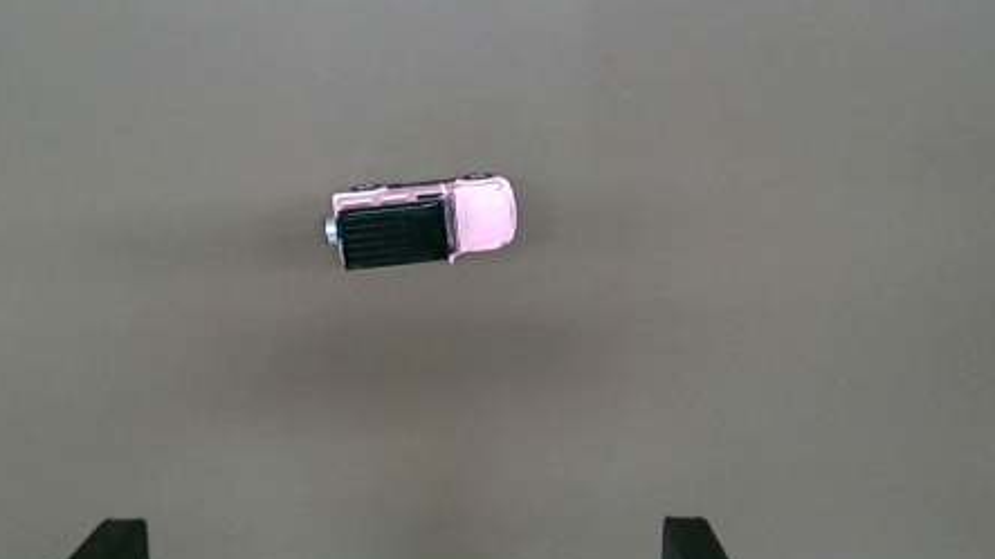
**State the lateral offset of the car at pixel [389, 225] with respect to the gripper tips.**
left 0.039 meters

**Along the tool's pointing axis, how far past the tip is the car at pixel [389, 225]?**
0.419 meters

